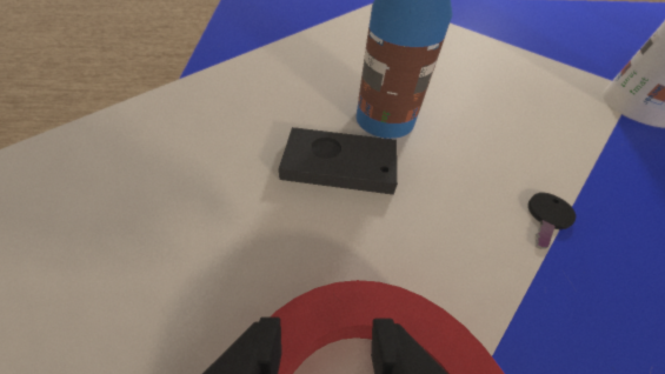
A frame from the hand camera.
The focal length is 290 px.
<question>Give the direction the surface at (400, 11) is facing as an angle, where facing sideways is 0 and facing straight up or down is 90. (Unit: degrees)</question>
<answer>27</answer>
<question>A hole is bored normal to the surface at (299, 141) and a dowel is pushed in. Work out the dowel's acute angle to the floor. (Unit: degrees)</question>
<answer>90</answer>
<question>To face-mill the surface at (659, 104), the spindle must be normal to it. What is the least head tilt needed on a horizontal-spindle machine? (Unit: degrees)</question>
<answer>1</answer>
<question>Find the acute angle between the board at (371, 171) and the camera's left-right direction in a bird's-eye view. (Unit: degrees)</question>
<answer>7</answer>
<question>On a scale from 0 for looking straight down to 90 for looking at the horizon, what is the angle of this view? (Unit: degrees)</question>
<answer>40</answer>
